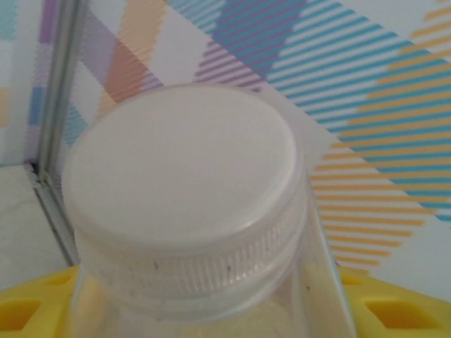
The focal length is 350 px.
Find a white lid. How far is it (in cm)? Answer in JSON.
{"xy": [185, 195], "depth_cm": 6.5}
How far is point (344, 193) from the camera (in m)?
0.291
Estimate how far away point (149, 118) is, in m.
0.083
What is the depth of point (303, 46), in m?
0.300
